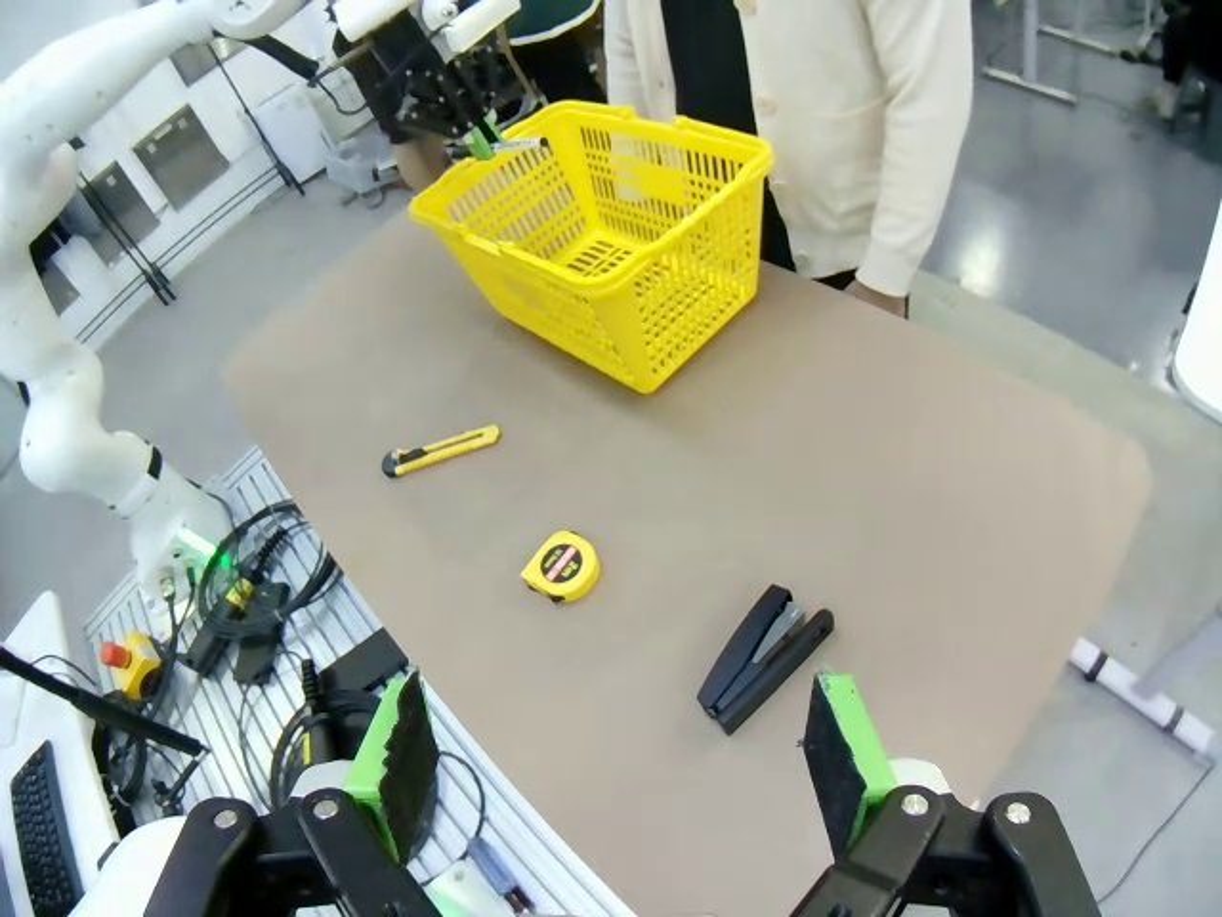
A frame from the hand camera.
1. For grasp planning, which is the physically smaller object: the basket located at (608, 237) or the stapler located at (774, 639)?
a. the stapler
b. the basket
a
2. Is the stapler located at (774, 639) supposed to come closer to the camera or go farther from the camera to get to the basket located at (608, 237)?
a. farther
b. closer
a
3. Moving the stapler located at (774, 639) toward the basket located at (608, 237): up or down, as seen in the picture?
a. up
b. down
a
